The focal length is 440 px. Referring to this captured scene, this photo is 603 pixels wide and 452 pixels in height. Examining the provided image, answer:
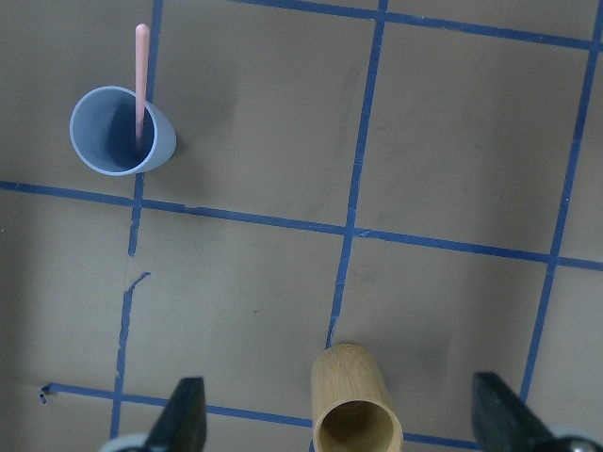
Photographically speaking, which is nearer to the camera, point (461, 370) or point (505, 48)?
point (505, 48)

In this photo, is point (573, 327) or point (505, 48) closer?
point (505, 48)

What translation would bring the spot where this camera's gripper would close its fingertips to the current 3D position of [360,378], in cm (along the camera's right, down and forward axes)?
(4.4, 9.2, 27.1)

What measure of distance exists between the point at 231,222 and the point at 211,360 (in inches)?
6.60

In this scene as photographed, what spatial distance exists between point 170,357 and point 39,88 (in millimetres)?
342

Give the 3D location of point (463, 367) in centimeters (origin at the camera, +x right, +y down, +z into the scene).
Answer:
(18.9, 16.8, 51.9)

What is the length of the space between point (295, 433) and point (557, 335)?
1.090 feet

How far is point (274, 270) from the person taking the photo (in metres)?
0.51

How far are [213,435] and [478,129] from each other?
18.76 inches

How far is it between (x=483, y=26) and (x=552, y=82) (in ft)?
0.32

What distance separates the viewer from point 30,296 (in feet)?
1.70

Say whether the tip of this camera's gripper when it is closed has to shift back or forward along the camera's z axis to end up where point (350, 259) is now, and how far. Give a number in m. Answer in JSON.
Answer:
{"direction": "forward", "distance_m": 0.346}

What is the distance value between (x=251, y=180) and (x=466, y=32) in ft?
0.94

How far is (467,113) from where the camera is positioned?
48.4 cm

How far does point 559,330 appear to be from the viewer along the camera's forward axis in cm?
51.1

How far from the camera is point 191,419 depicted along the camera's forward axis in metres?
0.13

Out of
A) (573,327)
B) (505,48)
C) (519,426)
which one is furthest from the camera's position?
(573,327)

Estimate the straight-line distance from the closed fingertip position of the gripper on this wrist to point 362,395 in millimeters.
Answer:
258

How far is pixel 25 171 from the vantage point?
502 millimetres

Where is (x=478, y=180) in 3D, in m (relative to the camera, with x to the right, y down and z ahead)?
(0.196, -0.051, 0.493)

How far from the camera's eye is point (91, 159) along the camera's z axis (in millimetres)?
408

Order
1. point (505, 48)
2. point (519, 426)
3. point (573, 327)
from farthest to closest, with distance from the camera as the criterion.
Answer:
1. point (573, 327)
2. point (505, 48)
3. point (519, 426)

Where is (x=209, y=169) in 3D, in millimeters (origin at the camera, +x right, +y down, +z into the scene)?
(-106, -65, 497)

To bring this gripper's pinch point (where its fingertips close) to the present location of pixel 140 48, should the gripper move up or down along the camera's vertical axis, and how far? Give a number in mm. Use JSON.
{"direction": "up", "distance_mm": 205}

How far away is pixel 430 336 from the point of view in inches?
20.28

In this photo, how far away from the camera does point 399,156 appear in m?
0.49

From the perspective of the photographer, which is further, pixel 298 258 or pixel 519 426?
pixel 298 258
